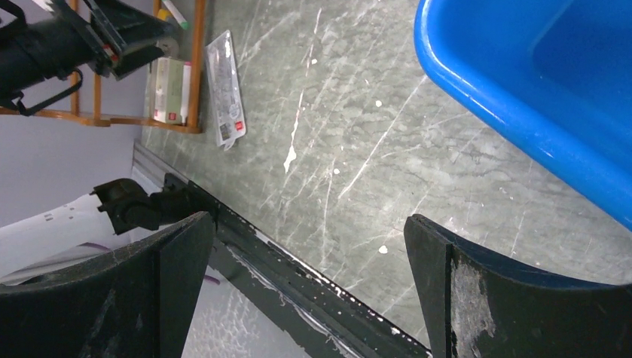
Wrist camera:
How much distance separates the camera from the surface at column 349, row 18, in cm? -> About 37.1 cm.
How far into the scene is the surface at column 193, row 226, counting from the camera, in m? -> About 0.127 m.
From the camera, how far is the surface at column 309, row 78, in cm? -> About 41.7 cm.
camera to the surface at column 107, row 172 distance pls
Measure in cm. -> About 79.4 cm.
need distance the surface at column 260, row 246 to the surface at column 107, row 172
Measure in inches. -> About 20.6 in.
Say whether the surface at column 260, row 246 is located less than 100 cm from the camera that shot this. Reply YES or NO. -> YES.
